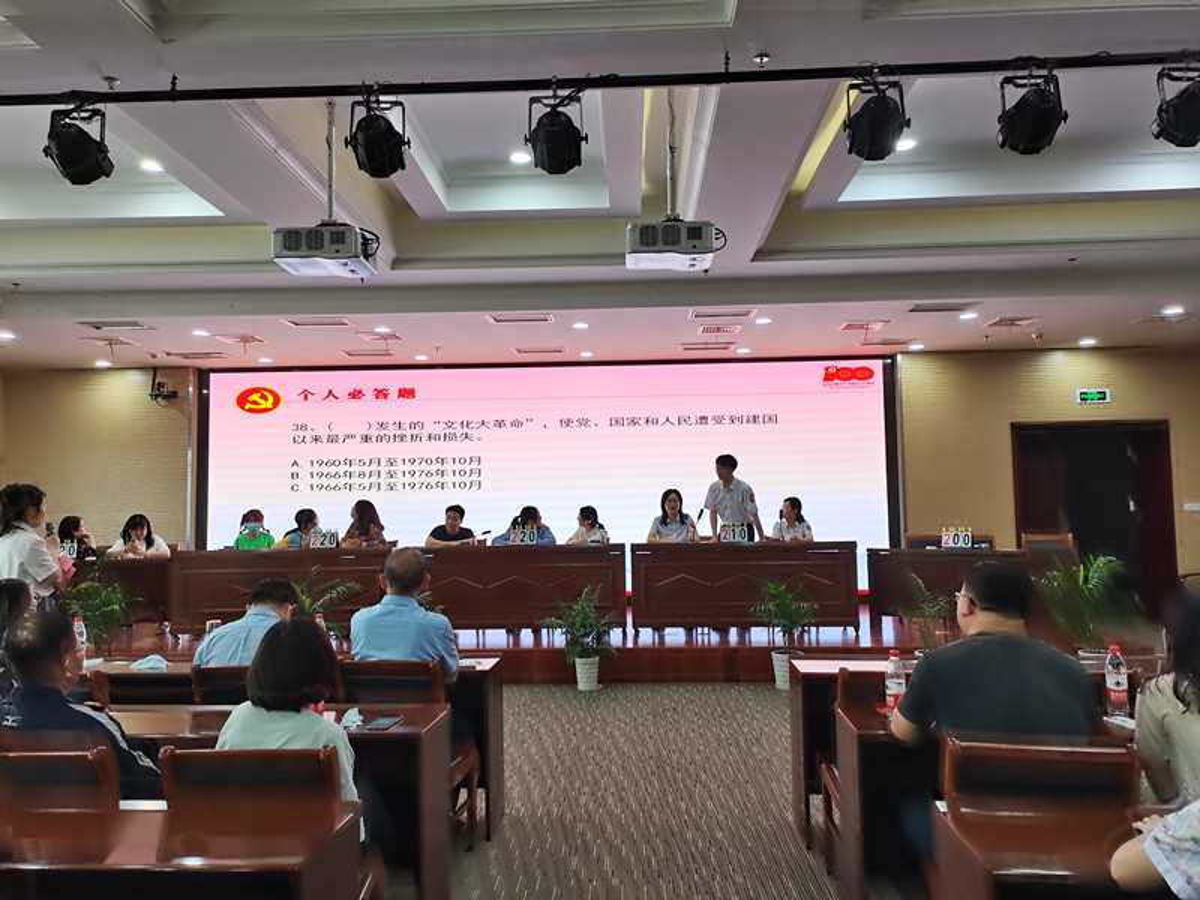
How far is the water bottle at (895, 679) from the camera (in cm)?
306.3
